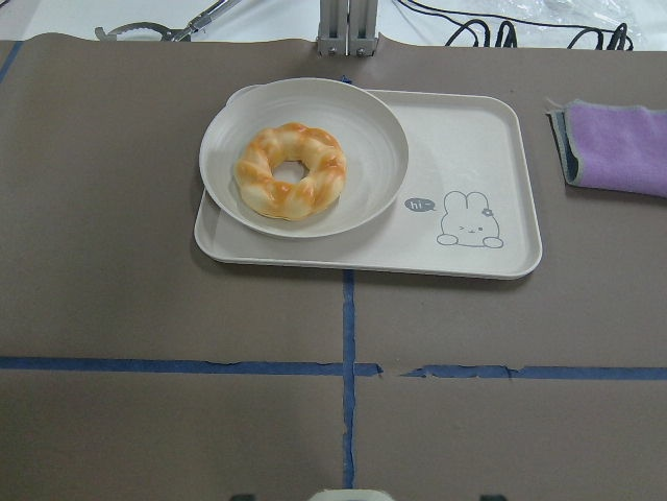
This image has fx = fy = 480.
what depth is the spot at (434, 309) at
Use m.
0.408 m.
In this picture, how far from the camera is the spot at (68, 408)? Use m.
It's roughly 0.361 m from the lens.
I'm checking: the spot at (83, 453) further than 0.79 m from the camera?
no
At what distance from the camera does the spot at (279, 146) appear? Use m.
The camera is 0.458 m from the spot at (279, 146).
